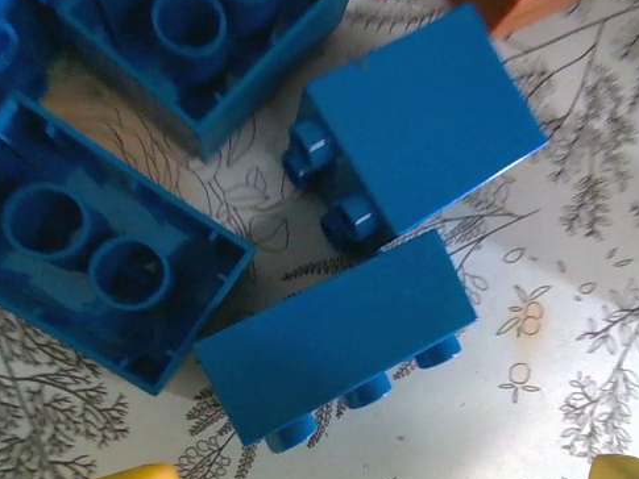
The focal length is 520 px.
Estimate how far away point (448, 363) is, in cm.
12.7
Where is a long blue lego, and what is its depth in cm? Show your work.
Pixel: (63, 237)
Endpoints: (30, 322), (129, 169)
Size in pixels = √((129 - 30)² + (322 - 169)²) = 182 px
True size ≈ 3.1 cm
Depth = focal length × true size / size in pixels = 520 × 3.1 / 182 = 8.9 cm
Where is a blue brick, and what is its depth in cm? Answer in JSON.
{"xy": [398, 133], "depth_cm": 9.3}
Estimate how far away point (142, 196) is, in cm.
9.7
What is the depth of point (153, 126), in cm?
11.2
